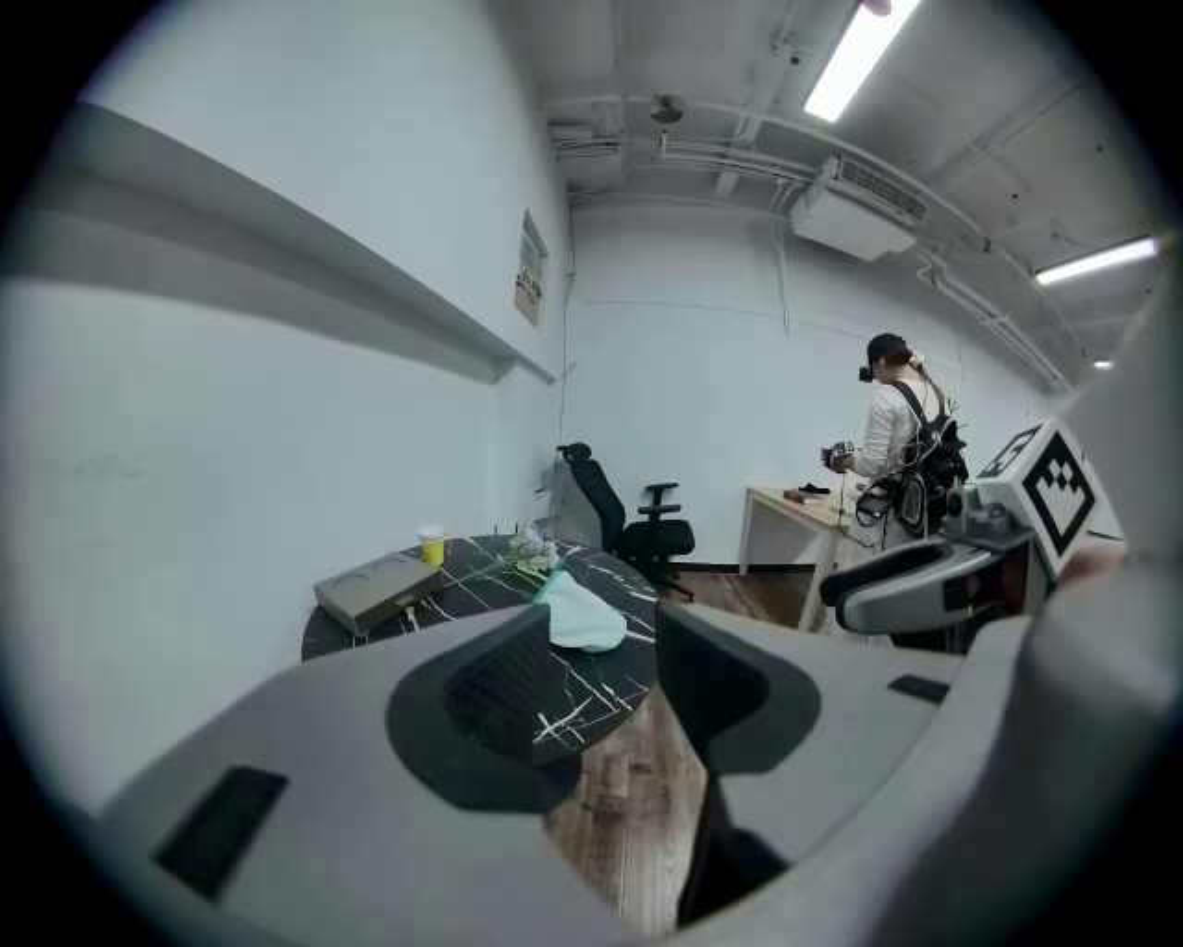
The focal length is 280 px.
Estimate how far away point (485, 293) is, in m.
0.87
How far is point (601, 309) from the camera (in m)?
1.95
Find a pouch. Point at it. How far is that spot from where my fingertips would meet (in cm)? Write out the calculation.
Where the fingertips would meet: pixel (616, 599), depth: about 11.0 cm
Pouch: pixel (585, 622), depth: about 46.0 cm
Forward = object depth - fingertip depth = 46.0 - 11.0 = 35.0 cm
Right of the fingertips: about -3.1 cm
Down from the fingertips: about 21.6 cm
Total distance = sqrt(forward^2 + right^2 + down^2) = sqrt(35.0^2 + (-3.1)^2 + 21.6^2) = 41.2 cm
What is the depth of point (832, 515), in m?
1.27
